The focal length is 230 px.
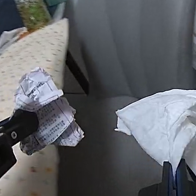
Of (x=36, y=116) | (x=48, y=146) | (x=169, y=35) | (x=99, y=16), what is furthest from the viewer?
(x=99, y=16)

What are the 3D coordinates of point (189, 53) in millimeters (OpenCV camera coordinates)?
(157, -81, 375)

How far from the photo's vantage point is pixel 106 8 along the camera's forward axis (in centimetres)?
65.6

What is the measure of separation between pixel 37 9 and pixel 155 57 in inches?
15.86

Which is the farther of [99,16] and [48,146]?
[99,16]

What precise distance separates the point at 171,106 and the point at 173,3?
0.299 m

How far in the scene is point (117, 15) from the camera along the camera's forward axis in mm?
638

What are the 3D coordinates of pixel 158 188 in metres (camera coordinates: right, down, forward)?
(0.025, 0.040, 0.092)

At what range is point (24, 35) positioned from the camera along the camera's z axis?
74.0 centimetres

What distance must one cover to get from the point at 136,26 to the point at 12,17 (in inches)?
17.72

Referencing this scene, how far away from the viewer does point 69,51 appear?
3.699 feet

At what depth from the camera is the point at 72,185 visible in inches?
22.89

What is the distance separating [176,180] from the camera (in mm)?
101

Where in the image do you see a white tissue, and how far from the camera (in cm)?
[193,128], 12.6 cm

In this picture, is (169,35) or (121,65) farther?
(121,65)

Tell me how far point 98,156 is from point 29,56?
1.037 feet

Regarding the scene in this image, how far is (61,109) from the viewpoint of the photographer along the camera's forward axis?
0.207 metres

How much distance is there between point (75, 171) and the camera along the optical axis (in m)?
0.611
